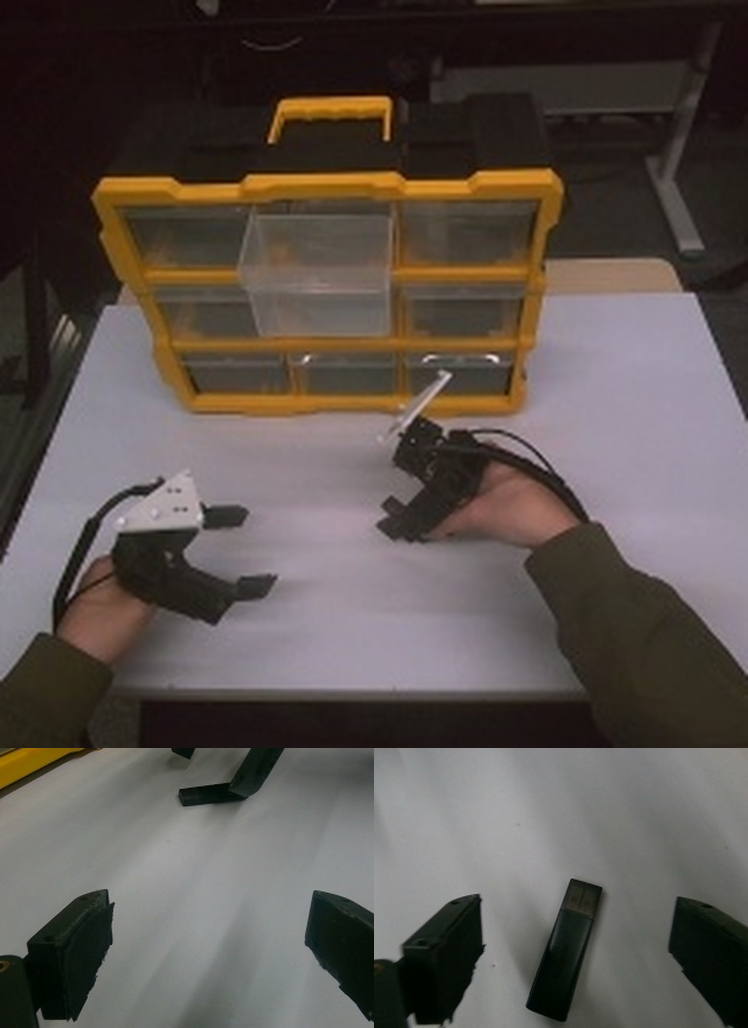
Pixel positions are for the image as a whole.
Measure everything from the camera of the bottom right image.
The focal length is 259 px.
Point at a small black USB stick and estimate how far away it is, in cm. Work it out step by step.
Pixel: (567, 953)
Endpoints: (545, 1015), (588, 883)
Size in the image = √((588 − 545)² + (1015 − 883)²) = 139 px
Actual size ≈ 6.1 cm
Depth = focal length × actual size ÷ size in the image = 259 × 6.1 ÷ 139 = 11.4 cm
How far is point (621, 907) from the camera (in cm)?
12.5
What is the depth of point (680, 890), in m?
0.12
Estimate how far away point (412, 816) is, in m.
0.15
